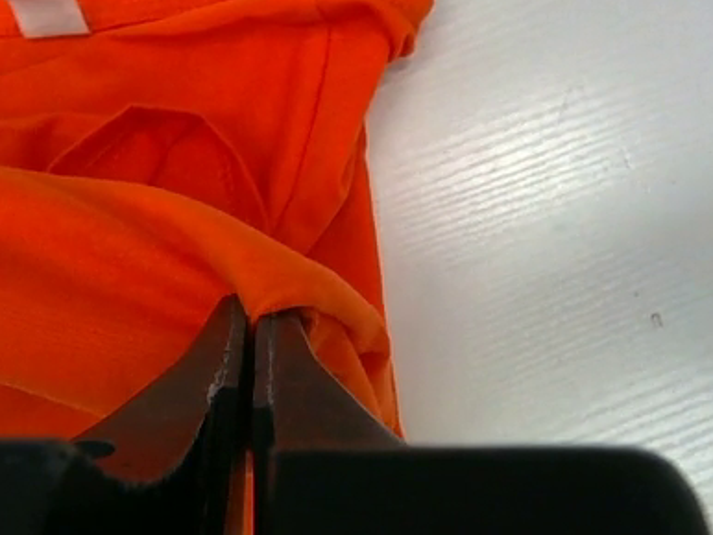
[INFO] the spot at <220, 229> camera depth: 0.15 meters
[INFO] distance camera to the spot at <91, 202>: 0.16 meters
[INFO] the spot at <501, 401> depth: 0.27 meters
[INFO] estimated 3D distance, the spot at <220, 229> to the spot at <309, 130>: 0.12 meters
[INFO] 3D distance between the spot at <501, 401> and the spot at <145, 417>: 0.20 meters
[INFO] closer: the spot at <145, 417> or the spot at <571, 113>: the spot at <145, 417>
